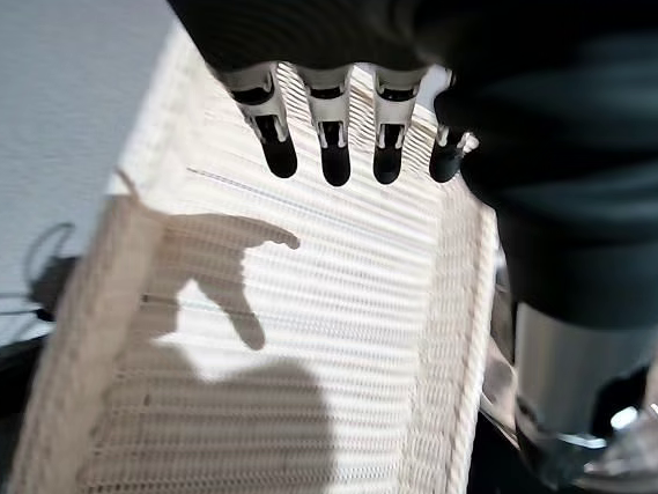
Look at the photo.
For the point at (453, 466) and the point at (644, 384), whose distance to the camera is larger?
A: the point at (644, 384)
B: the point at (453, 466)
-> B
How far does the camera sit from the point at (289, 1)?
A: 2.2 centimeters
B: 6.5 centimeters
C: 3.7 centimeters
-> B
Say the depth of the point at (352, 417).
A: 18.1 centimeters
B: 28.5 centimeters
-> B
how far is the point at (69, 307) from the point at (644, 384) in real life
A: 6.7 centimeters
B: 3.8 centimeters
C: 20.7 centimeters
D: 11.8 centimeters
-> C
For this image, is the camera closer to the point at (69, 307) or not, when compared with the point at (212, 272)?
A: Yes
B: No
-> A
